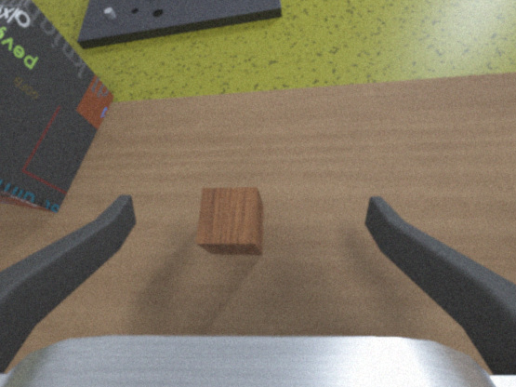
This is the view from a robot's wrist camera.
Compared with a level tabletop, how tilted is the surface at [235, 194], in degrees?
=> 0°.
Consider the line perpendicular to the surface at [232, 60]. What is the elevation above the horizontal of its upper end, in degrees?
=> 90°.
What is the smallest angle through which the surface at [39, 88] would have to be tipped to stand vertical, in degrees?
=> 0°.
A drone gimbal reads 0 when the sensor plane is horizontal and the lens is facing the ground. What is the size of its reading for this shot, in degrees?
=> 23°.
